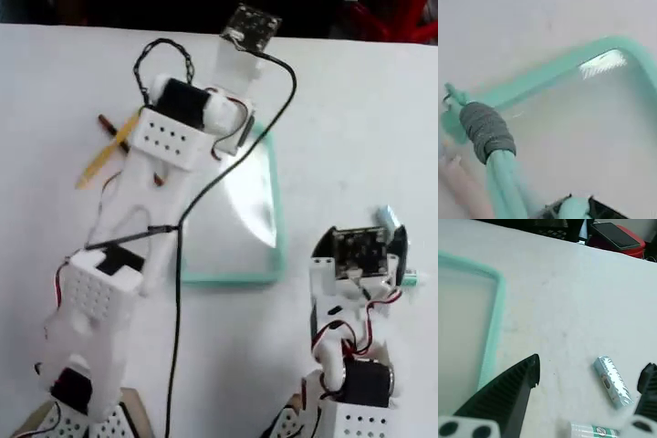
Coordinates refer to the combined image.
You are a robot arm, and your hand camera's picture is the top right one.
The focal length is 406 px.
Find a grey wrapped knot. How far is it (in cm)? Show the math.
Location: (486, 125)
Edges: (469, 139), (505, 122)
Apparent span = sqrt((505 - 469)**2 + (139 - 122)**2) = 40 px
Physical span ~ 1.6 cm
Distance from the camera = focal length * physical span / apparent span = 406 * 1.6 / 40 = 16.2 cm
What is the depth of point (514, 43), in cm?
25.8
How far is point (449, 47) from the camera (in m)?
0.259
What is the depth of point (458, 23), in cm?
26.0
